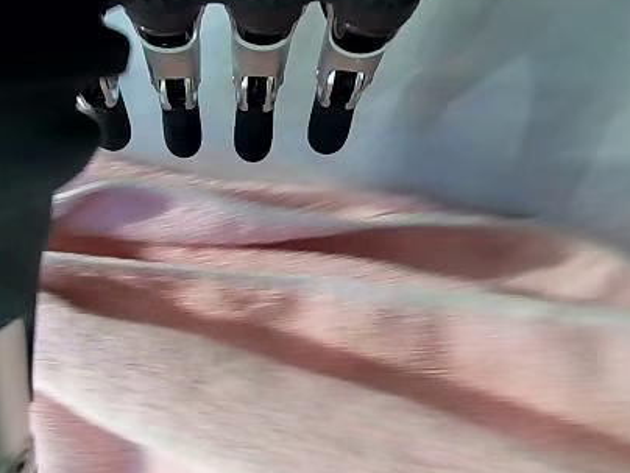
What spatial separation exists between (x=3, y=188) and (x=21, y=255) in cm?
1.3

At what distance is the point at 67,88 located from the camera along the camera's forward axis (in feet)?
0.180

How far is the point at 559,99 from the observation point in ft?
0.685

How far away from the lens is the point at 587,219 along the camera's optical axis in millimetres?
240

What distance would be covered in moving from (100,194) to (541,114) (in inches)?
7.10

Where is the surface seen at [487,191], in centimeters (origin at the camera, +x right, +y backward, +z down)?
(7.2, -22.9, -1.9)

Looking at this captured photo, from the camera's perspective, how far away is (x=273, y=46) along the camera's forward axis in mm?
129

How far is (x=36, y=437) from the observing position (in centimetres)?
16.9

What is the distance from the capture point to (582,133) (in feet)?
0.713

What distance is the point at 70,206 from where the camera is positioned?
0.193 m

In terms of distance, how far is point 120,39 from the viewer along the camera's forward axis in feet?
0.207

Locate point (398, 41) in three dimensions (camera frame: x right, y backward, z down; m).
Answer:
(0.029, -0.193, -0.072)

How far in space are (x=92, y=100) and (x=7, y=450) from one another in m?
0.086

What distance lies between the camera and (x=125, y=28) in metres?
0.162

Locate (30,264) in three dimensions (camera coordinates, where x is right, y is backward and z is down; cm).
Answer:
(-4.1, -6.6, 0.4)
